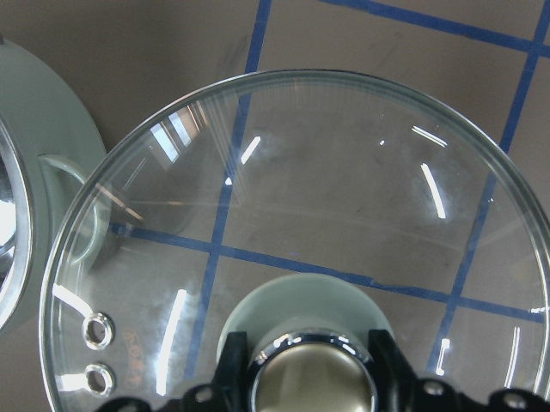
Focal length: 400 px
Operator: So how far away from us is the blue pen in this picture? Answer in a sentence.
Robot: I don't see a blue pen.
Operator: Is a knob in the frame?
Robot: Yes.
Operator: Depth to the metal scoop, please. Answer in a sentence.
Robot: I don't see any metal scoop in this image.
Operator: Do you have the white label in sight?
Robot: No.
